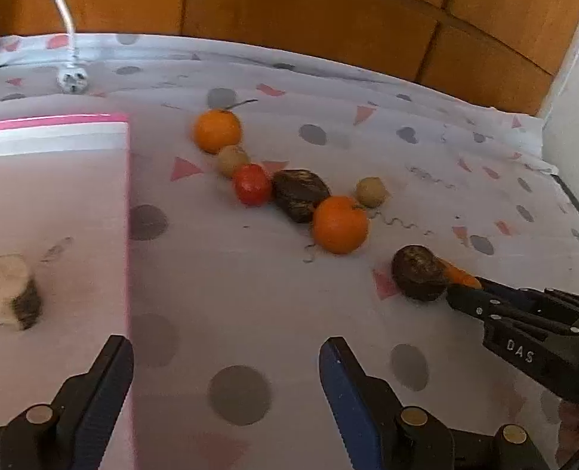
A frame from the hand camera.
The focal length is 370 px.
The camera is separated from the point at (485, 128) by 57.6 centimeters.
Comparing the point at (144, 50) and the point at (280, 197), the more distant object is the point at (144, 50).
The z-distance from the camera to the point at (241, 242) is 22.9 centimeters.
The distance from the camera to the point at (219, 469) is 13.1 centimeters.
The z-distance from the camera to the point at (280, 347) is 18.4 centimeters.
The camera sees the point at (347, 233) at a depth of 23.6 centimeters.
